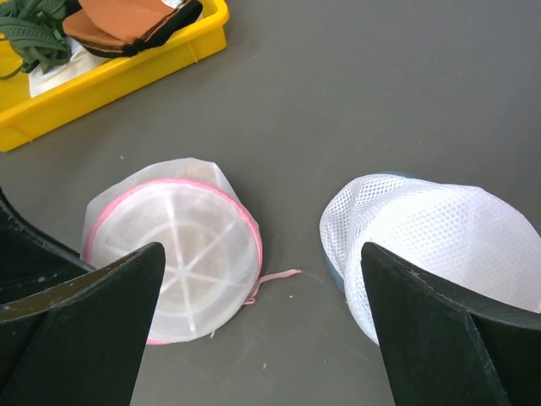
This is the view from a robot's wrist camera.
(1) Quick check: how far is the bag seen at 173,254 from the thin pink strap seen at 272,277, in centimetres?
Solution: Roughly 11.1 centimeters
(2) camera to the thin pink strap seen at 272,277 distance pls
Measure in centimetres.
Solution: Roughly 35.5 centimeters
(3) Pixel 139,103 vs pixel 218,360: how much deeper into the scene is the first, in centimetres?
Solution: Roughly 11.7 centimeters
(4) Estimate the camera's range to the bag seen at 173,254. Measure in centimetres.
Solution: Roughly 29.8 centimeters
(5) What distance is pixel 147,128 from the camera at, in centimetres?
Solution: Roughly 43.6 centimeters
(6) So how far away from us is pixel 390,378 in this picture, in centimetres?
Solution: Roughly 11.5 centimeters
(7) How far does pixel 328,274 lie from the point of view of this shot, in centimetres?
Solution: Roughly 34.9 centimeters
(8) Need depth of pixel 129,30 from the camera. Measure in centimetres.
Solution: Roughly 37.6 centimeters
